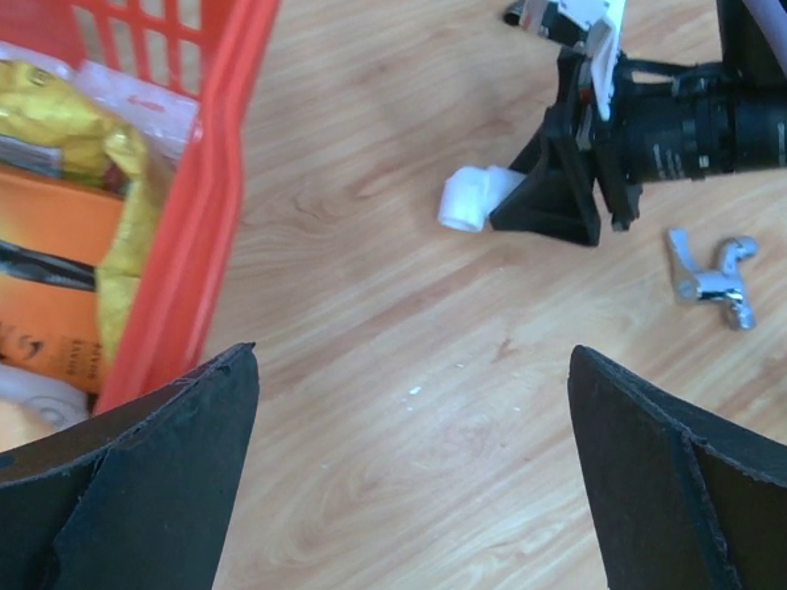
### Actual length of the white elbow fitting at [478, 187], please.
Approximately 55mm

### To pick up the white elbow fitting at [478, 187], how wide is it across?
Approximately 38mm

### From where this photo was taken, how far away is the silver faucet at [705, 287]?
Approximately 460mm

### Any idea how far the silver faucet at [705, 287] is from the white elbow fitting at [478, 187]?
Approximately 210mm

